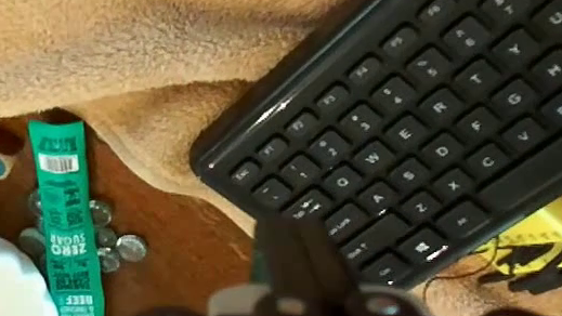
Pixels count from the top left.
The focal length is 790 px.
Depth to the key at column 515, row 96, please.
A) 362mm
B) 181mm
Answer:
A
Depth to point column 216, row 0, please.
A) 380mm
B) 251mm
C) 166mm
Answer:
A
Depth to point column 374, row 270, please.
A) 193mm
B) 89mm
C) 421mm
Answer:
C
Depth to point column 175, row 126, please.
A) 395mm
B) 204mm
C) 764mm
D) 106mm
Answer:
A
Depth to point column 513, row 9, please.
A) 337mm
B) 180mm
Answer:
A
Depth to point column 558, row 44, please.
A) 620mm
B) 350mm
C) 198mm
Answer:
B
